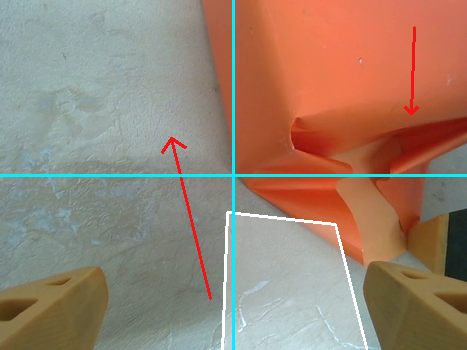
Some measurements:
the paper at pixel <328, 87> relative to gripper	Right 0.036 m, up 0.054 m, forward 0.042 m
